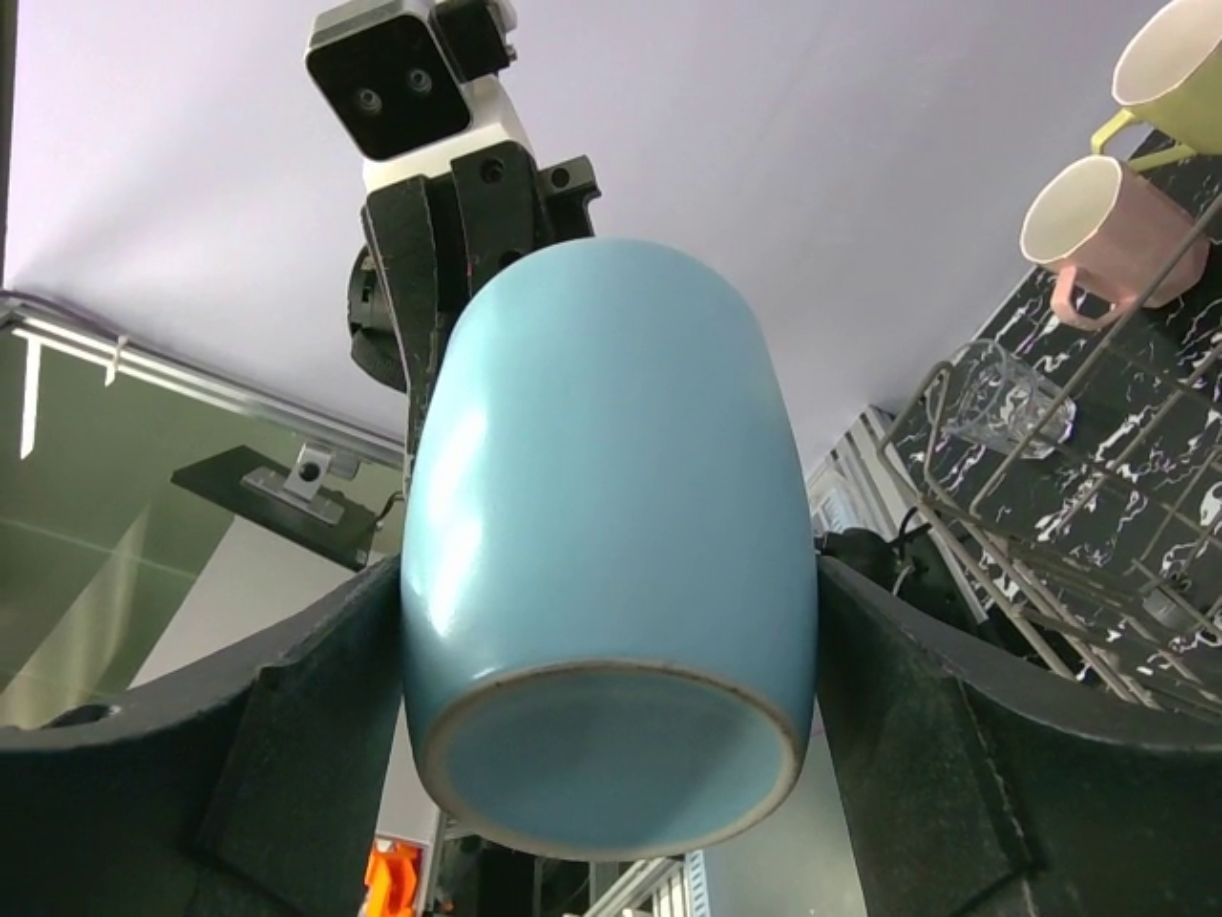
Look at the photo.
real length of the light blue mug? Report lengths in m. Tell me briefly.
Approximately 0.114 meters.
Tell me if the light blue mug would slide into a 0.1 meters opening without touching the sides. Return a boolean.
true
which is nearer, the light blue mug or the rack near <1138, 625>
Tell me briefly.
The light blue mug, I think.
